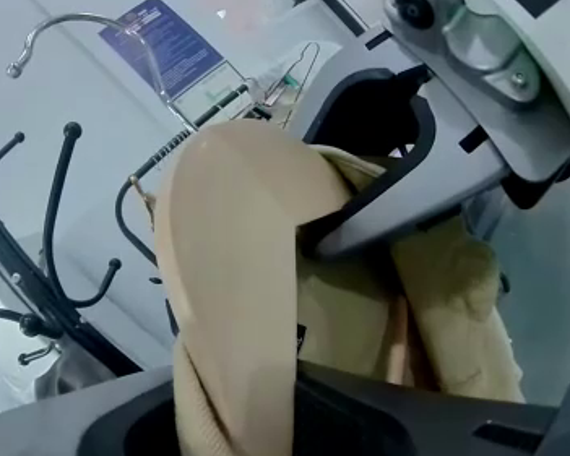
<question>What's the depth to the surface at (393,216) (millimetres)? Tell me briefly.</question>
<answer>100 millimetres or so.</answer>
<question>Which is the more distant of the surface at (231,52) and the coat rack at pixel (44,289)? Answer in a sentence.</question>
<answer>It would be the surface at (231,52).</answer>
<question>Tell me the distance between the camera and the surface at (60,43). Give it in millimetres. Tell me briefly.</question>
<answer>Somewhere near 617 millimetres.</answer>
